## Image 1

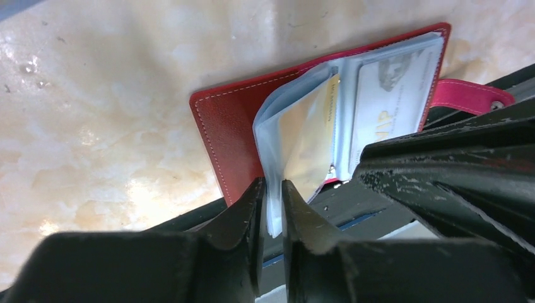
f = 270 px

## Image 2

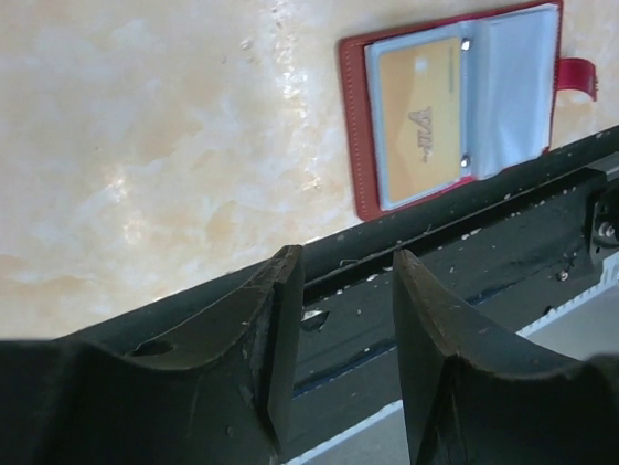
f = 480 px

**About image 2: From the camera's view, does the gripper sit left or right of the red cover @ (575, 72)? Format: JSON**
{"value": "left"}

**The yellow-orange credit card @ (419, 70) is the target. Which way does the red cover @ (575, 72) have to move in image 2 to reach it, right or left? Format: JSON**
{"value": "left"}

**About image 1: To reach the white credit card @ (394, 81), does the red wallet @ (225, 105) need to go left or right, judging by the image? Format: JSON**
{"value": "right"}

